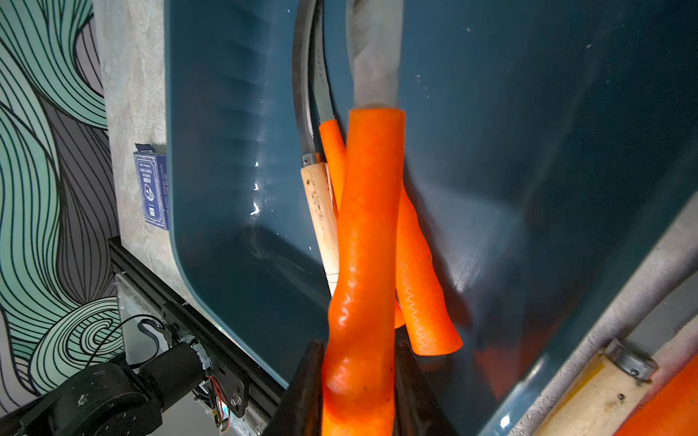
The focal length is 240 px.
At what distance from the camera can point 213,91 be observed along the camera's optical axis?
7.26 inches

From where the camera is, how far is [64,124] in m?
0.378

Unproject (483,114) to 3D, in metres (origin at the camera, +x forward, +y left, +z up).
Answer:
(0.138, -0.072, 0.053)

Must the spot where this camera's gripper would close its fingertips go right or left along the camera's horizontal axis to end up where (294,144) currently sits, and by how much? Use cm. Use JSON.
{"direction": "left", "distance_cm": 5.2}

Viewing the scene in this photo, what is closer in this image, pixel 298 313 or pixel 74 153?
pixel 298 313

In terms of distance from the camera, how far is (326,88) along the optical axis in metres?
0.179

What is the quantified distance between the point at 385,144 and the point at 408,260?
0.090 m

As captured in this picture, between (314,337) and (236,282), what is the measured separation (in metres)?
0.082

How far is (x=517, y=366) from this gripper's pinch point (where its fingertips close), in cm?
6.6

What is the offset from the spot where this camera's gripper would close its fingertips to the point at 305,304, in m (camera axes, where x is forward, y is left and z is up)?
(0.116, 0.043, -0.021)

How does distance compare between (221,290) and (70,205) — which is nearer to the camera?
(221,290)

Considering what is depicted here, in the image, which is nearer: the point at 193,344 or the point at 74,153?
the point at 193,344

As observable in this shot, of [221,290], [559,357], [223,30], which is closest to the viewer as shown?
[559,357]

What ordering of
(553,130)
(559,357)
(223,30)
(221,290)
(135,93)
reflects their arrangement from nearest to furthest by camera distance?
(559,357) → (553,130) → (223,30) → (221,290) → (135,93)

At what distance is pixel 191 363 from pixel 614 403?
0.421 meters

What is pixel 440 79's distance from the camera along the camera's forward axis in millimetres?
146

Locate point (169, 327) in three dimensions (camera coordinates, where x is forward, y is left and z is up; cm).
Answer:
(37.7, 28.7, -16.0)

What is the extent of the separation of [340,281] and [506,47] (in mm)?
141

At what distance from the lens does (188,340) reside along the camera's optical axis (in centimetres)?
34.8

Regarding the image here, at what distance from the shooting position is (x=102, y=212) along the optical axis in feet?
1.477

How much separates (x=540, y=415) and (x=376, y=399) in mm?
166

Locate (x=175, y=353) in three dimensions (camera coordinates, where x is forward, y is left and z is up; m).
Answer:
(0.330, 0.243, -0.173)

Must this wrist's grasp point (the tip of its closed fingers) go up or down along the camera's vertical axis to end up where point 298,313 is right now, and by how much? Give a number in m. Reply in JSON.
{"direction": "down", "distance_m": 0.025}

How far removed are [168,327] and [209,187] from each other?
0.978 feet

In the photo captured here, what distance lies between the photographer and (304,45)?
17.6cm

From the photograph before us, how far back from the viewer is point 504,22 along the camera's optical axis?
127mm

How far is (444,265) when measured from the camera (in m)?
0.164
